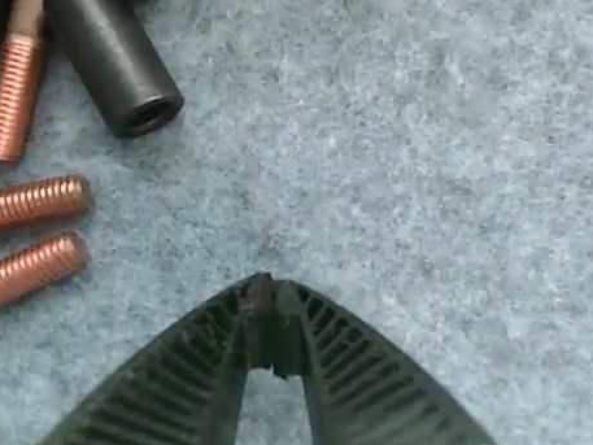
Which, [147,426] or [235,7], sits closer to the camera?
[147,426]

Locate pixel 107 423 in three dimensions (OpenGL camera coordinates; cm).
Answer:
(-2.7, -2.9, -8.9)

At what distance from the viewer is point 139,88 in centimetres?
13.4

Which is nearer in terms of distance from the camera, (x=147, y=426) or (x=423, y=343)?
(x=147, y=426)

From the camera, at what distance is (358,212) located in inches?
5.47

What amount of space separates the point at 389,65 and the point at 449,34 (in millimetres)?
16

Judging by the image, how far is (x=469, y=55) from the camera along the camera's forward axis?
13.7 centimetres

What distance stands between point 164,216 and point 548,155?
0.093 metres

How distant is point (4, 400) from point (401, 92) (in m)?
0.118

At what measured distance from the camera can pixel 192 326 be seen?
4.37 inches

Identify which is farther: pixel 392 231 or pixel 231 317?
pixel 392 231

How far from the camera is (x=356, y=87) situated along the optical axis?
0.140m

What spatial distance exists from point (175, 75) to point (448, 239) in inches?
3.05

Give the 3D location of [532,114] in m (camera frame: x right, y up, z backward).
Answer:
(0.056, 0.026, -0.135)

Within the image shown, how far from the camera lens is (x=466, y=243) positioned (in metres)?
0.136

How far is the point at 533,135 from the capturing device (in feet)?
0.441

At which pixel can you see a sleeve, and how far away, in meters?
(114, 51), 0.136 meters

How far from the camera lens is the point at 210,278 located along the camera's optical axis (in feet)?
0.468
